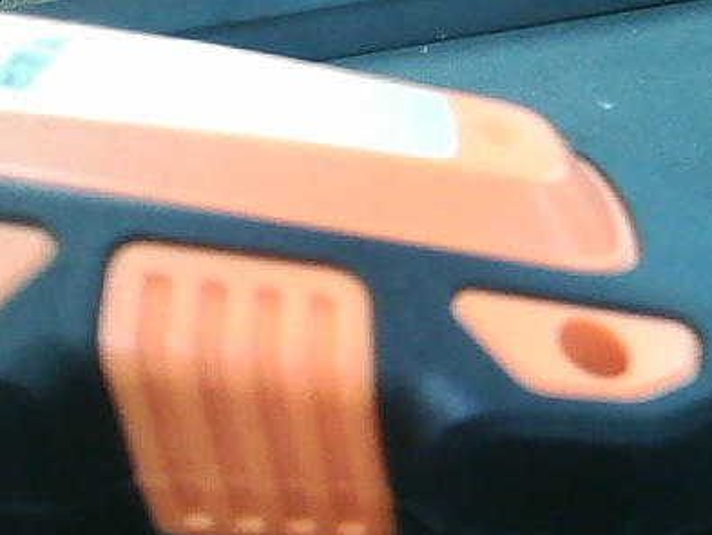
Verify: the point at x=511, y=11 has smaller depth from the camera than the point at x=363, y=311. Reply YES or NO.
NO
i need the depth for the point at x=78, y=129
2.9 inches
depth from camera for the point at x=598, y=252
2.9 inches
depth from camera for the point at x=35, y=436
2.5 inches
